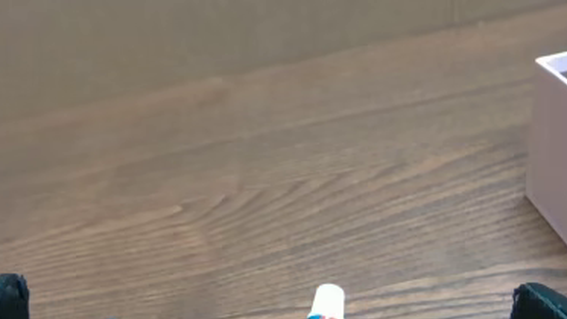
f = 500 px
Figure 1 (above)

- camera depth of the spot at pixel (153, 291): 33.7 centimetres
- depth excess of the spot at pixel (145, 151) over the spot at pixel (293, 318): 19.6 centimetres
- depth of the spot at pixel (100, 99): 61.2 centimetres
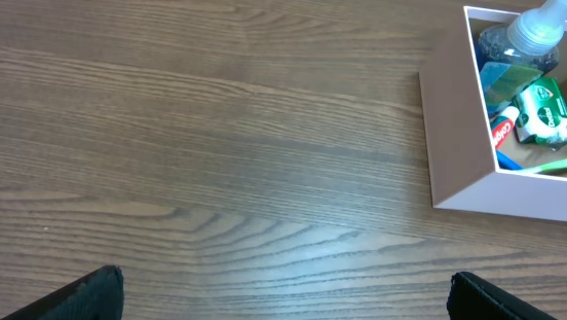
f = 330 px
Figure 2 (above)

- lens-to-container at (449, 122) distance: 33.6 centimetres
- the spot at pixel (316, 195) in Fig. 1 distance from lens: 38.6 centimetres
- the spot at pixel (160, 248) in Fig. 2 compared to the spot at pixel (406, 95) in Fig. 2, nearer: the spot at pixel (160, 248) in Fig. 2
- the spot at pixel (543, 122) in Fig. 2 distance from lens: 37.4 centimetres
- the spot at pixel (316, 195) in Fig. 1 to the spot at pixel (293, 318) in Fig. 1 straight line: 11.2 centimetres
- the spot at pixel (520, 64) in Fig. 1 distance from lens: 49.4 centimetres
